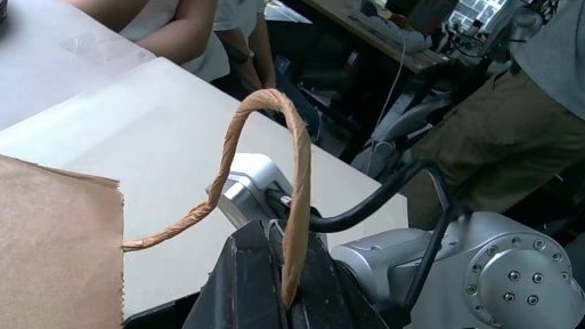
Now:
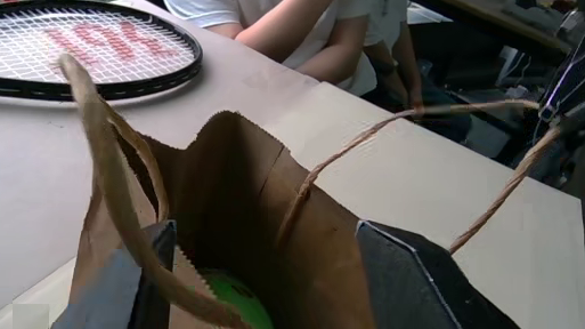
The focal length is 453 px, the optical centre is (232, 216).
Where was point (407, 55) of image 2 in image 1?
[263, 47]
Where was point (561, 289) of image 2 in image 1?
hidden
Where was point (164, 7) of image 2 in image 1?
out of view
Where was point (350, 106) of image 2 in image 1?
[187, 86]
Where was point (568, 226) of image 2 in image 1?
[395, 224]
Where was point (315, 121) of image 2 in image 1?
[143, 98]
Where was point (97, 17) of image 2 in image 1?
out of view
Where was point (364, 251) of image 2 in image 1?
on the gripper
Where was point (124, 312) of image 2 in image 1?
on the gripper
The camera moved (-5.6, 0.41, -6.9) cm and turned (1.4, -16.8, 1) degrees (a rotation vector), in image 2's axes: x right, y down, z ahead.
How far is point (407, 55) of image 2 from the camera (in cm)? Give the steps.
In image 1: (263, 47)
Lens distortion: small
Corrected for the turn = (263, 47) rotated by (-1.4, 16.8, -1) degrees = (399, 47)
Parallax in x = 399 - 407 = -8 px, too small to triangulate
Depth by eye ≈ 130.8 cm
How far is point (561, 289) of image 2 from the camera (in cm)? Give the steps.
In image 1: hidden, so can't triangulate
Depth by eye ≈ 41.4 cm
